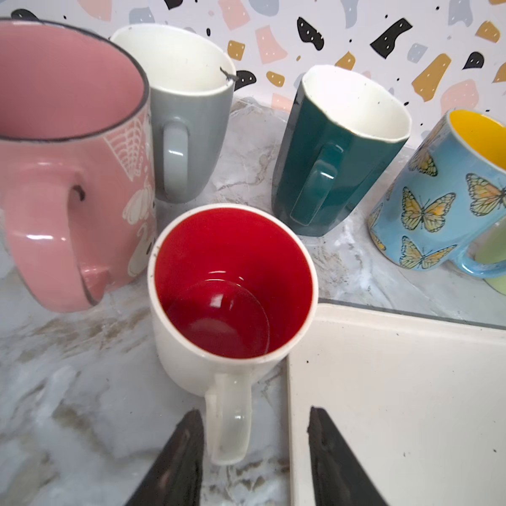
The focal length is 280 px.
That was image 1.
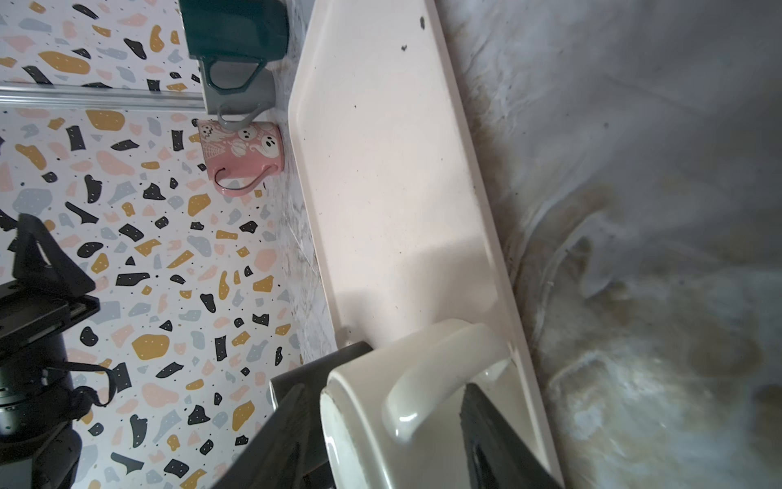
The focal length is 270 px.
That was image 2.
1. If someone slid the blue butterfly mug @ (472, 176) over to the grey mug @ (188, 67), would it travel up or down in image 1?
up
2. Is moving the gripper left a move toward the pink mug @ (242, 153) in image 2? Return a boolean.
true
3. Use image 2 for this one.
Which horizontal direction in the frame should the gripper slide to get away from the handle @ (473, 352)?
left
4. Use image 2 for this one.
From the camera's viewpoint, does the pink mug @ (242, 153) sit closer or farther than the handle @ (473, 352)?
farther
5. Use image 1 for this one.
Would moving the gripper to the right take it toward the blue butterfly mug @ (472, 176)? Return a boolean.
true
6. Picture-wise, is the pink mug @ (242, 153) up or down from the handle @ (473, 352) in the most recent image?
up
